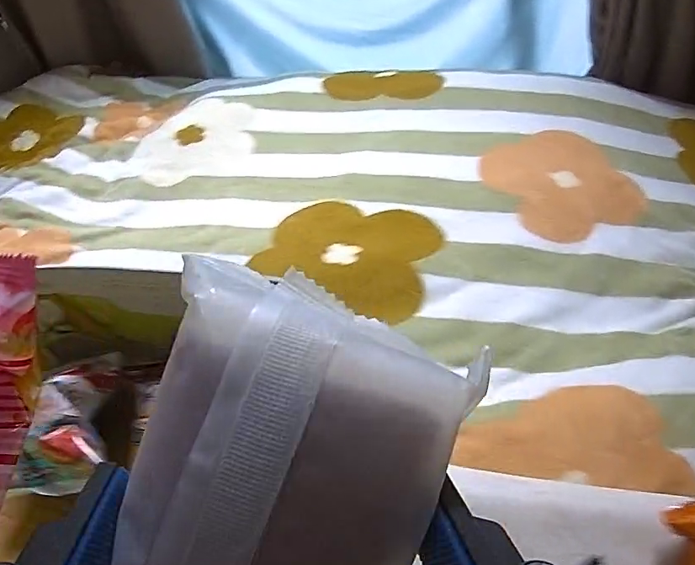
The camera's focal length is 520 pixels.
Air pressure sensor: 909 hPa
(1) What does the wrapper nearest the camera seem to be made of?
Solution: It seems to be made of translucent plastic.
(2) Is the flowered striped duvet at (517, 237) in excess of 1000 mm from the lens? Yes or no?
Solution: No.
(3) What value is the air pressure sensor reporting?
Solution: The air pressure sensor is reporting 909 hPa.
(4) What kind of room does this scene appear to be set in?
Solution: It appears to be a bedroom.
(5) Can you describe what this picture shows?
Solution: A gripper with blue and black fingers is at a frosted, sealed packet, with other colourful wrapped items to the left and a striped, flower-patterned cover spread out behind.
